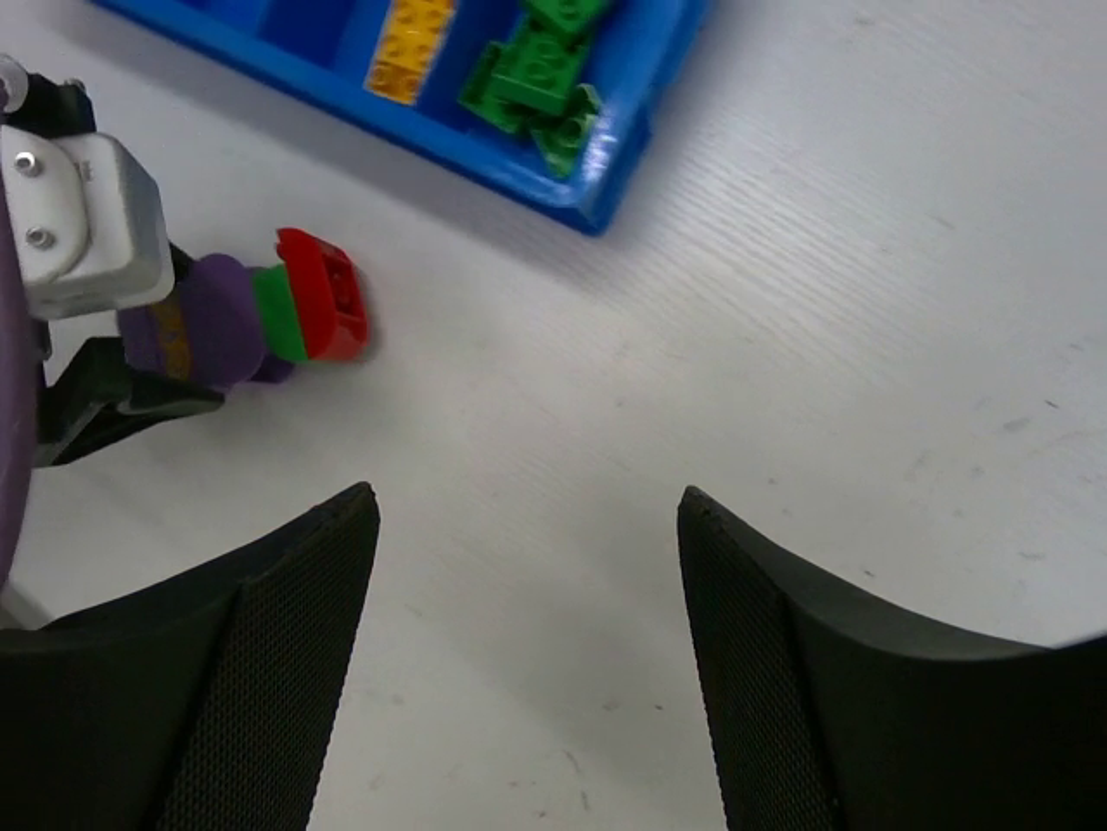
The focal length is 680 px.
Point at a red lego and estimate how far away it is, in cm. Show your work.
Pixel: (320, 269)
Endpoints: (308, 235), (345, 359)
Size in the image = √((345 - 308)² + (359 - 235)²) = 129 px
Actual size ≈ 6.0 cm
Distance = focal length · actual size / size in the image = 680 · 6.0 / 129 = 31.6 cm
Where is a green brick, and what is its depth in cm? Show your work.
Pixel: (537, 73)
Endpoints: (502, 53), (576, 79)
Size in the image = √((576 - 502)² + (79 - 53)²) = 78 px
Actual size ≈ 3.5 cm
Distance = focal length · actual size / size in the image = 680 · 3.5 / 78 = 30.5 cm
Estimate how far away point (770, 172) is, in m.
0.315
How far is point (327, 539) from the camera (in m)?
0.117
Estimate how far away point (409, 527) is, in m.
0.366
